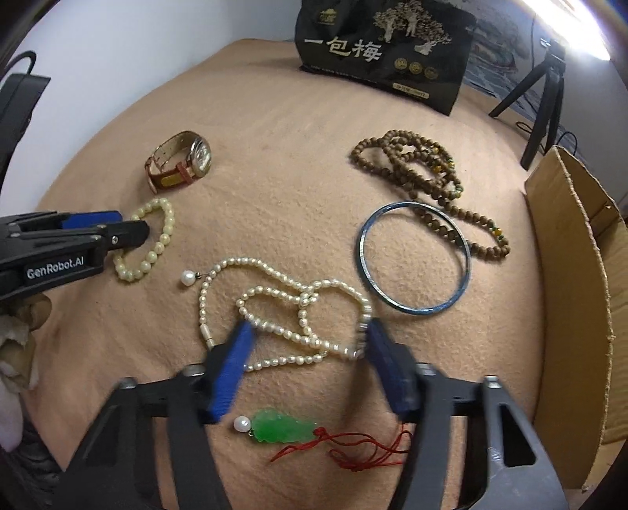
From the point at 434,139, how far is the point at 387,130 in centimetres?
5.0

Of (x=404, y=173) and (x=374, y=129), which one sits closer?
(x=404, y=173)

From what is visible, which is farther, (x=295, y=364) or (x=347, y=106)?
(x=347, y=106)

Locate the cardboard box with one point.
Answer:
[568,274]

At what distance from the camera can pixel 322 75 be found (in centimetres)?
26.2

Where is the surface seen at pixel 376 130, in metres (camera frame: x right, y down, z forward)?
(0.061, -0.118, 0.191)

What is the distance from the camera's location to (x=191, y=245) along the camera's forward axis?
0.453 feet

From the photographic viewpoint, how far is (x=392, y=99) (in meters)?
0.228

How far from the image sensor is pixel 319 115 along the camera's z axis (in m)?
0.203

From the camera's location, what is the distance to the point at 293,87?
0.788 ft

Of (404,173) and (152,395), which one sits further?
(404,173)

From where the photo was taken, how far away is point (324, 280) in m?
0.124

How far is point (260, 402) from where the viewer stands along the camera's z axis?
0.324ft

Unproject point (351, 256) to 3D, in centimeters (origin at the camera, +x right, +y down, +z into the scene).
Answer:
(2.3, -0.2, 13.1)

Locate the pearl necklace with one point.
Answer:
(290, 309)

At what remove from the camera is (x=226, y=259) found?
133 millimetres

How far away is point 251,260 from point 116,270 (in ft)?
0.341

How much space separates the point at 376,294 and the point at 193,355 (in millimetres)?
101

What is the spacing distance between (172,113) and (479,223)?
0.347m
